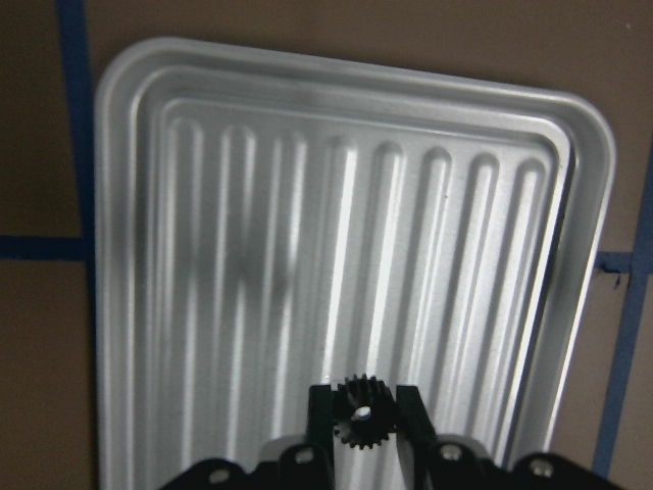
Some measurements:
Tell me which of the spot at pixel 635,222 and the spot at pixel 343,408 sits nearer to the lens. The spot at pixel 343,408 is closer.
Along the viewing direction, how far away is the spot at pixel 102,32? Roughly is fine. 19 cm from the camera.
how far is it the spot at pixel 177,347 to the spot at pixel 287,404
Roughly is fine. roughly 6 cm
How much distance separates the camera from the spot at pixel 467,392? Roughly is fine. About 23 cm.
